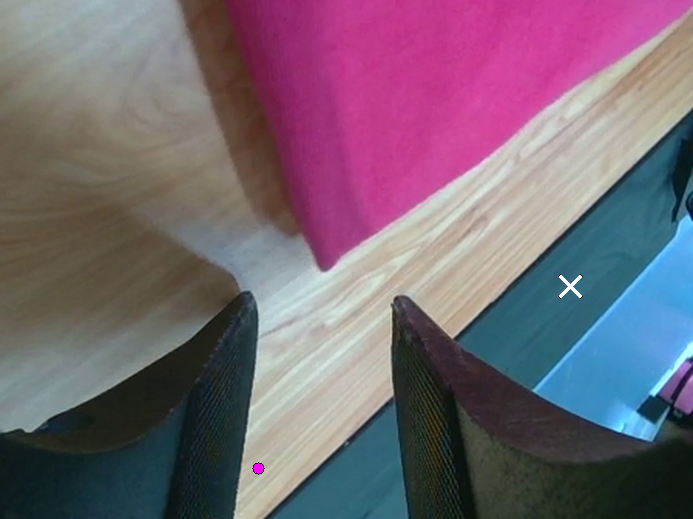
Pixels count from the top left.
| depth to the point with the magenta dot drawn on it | 20.1cm. |
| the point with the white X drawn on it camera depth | 31.5cm. |
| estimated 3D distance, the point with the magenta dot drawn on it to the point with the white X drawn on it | 19.2cm. |
